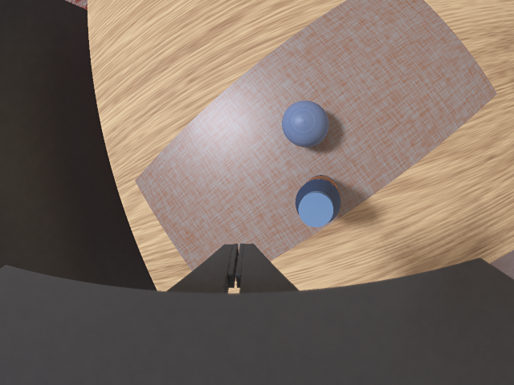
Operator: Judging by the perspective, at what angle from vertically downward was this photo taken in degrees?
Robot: about 18°
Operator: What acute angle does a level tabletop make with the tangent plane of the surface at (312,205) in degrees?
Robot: about 0°
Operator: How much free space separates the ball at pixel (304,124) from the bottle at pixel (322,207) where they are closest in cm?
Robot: about 4 cm
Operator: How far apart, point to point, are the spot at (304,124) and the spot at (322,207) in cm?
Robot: about 10 cm
